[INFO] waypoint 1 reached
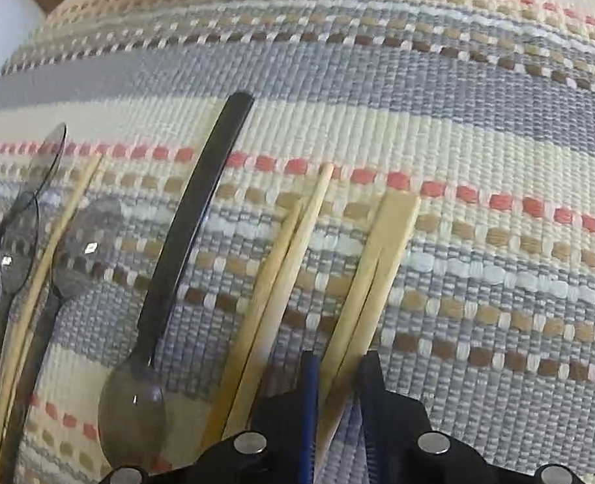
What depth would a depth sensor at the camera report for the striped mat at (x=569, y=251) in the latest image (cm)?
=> ~12.2 cm
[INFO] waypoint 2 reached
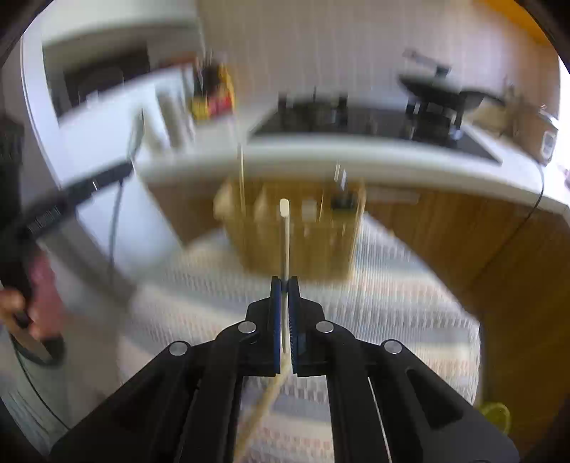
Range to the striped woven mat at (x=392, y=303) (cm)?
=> ~28.7 cm
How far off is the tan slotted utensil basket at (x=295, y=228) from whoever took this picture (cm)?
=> ~25.3 cm
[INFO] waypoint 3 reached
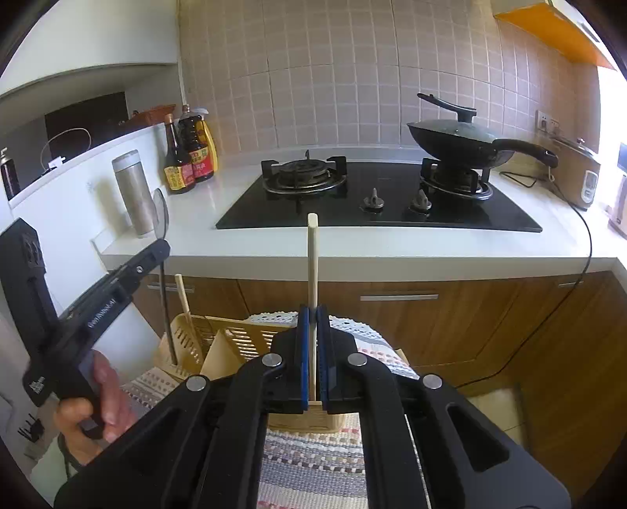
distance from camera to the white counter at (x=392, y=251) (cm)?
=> ~34.8 cm
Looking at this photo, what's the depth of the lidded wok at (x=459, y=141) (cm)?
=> ~40.3 cm
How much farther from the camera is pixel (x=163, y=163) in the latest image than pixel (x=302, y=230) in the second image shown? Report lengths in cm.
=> 41.6 cm
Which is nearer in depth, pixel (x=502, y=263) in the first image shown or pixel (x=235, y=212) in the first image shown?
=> Pixel (x=502, y=263) in the first image shown
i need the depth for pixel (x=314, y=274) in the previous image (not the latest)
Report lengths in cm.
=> ~32.2 cm
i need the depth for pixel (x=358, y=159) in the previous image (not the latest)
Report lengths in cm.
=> ~39.9 cm
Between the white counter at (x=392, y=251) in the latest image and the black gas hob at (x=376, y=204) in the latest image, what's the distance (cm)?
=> ~12.7 cm
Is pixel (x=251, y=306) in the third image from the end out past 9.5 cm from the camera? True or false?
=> True
